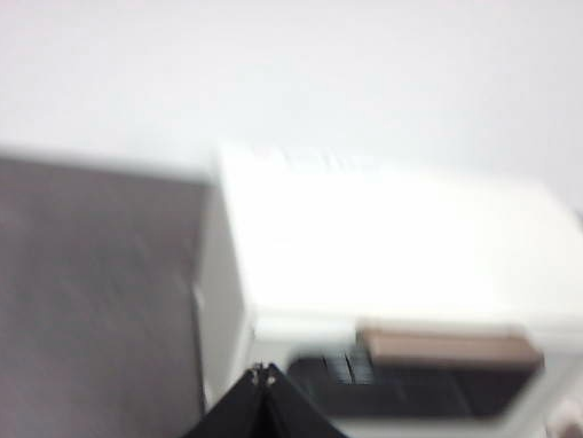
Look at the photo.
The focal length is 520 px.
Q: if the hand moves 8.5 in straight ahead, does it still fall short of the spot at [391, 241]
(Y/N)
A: Y
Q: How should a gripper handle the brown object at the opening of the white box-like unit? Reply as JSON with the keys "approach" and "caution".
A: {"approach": "move in slowly from the front and grip it gently by its exposed edge", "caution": "avoid bumping the white surface just above it"}
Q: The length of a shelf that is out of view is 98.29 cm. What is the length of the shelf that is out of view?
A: The shelf is 98.29 cm long.
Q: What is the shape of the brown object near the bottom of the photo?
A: It looks like a flat, roughly rectangular block.
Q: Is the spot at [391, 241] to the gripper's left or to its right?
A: right
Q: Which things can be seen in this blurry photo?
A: A white box-like unit with a dark opening, a brown rectangular object, a dark grey surface, a pale background and dark gripper fingers are in view.
